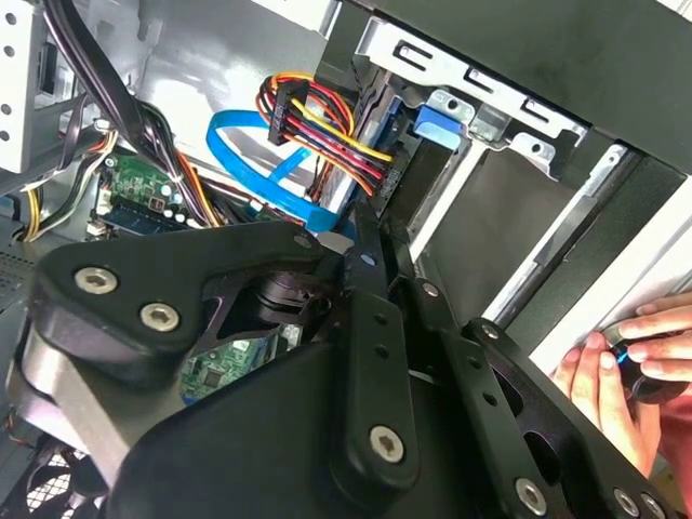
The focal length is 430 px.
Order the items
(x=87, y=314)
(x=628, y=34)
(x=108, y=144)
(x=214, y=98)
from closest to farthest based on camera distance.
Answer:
(x=87, y=314) < (x=628, y=34) < (x=108, y=144) < (x=214, y=98)

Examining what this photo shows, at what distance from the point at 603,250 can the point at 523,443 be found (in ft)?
0.373

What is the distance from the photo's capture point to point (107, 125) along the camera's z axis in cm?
26.8

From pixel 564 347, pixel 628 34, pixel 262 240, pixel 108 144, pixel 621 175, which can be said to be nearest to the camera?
pixel 262 240

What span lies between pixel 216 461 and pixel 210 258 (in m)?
0.042

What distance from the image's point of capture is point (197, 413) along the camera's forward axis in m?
0.062

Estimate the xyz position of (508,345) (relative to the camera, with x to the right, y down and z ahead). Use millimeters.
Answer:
(45, 24, 116)

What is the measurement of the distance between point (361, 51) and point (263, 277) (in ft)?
0.261

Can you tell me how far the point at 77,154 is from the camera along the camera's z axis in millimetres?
258

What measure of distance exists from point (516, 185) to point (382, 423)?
20.7 centimetres

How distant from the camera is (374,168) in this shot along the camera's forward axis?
16.3 cm

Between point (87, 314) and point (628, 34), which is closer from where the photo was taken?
point (87, 314)

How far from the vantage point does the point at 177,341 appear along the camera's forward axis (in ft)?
0.220

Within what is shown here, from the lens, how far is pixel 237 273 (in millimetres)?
91

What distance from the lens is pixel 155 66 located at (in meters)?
0.292

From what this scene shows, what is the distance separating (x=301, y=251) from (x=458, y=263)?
0.626 ft

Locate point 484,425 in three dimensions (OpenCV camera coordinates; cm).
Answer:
(2.5, 2.9, 7.5)

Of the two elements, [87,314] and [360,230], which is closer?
[87,314]

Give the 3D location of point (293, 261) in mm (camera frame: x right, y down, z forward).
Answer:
(-12, 1, 104)

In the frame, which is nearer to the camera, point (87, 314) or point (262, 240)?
point (87, 314)

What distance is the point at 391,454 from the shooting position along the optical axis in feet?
0.201

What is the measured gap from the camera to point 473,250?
0.265 metres
